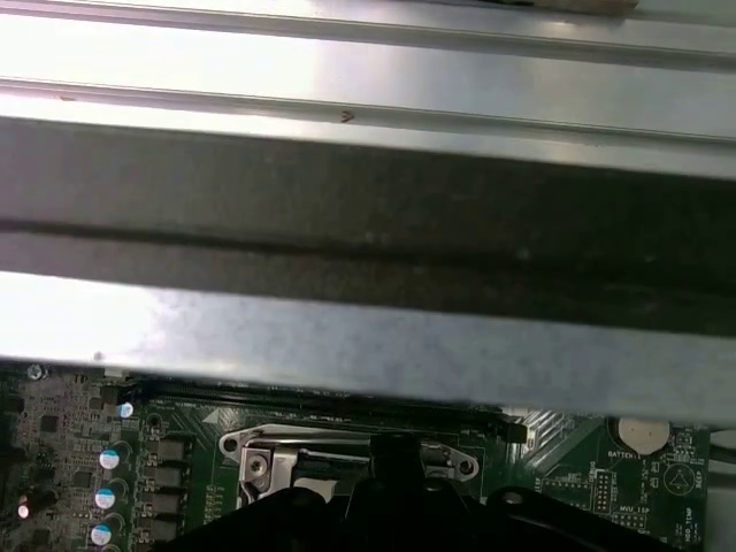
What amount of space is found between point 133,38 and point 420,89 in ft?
0.451

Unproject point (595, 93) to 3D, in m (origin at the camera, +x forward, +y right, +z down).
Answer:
(0.212, 0.108, -0.088)

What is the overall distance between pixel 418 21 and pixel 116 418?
22.0 centimetres

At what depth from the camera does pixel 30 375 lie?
18.4cm

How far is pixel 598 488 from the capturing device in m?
0.179

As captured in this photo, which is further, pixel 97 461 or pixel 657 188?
pixel 97 461

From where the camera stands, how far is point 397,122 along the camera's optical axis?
0.214 metres

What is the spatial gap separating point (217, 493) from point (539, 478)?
5.04 inches

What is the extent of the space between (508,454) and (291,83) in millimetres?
189

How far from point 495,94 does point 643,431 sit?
15.7cm

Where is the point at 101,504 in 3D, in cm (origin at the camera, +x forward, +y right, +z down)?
(17.2, -10.1, 8.5)

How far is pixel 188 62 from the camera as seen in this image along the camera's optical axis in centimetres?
21.3

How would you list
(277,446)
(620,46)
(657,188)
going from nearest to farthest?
(657,188) → (277,446) → (620,46)

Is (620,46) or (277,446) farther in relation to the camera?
(620,46)

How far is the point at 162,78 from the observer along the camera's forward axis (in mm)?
213

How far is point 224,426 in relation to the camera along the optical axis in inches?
7.16

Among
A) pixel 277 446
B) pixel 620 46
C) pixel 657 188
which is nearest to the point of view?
pixel 657 188

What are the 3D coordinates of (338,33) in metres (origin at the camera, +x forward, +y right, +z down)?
(0.215, -0.013, -0.117)

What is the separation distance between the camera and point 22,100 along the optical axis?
0.212 metres

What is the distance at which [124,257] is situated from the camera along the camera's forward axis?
1.37 inches

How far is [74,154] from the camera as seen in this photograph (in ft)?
0.112

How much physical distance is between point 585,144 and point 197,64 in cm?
18.7

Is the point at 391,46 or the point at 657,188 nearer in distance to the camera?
the point at 657,188
